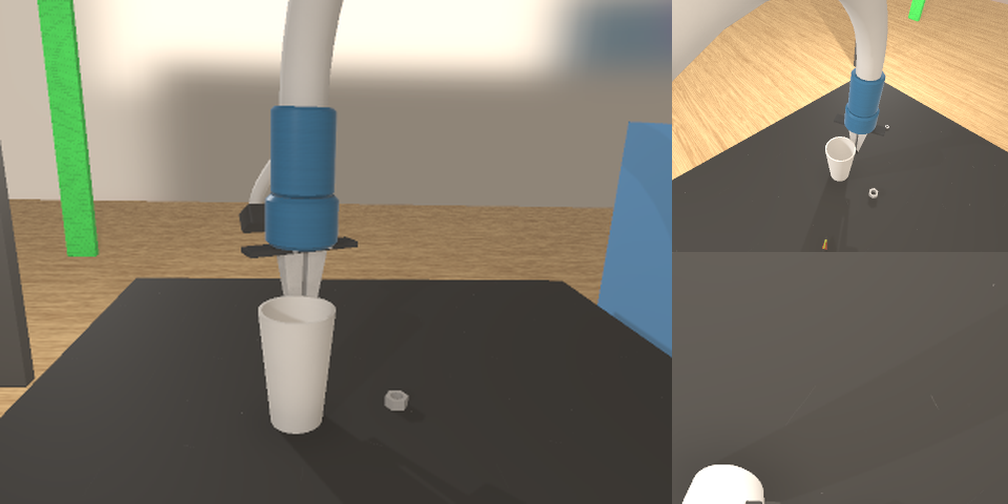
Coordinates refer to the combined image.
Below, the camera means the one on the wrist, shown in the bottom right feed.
[request] Give the 3D distance separating point (938, 330) and point (814, 421).
[reply] 0.080 m
[request] Please report the distance between the lens and point (857, 405).
[reply] 0.166 m
[request] Given point (893, 348) and point (995, 412), return the one farther from the camera.
[reply] Point (995, 412)
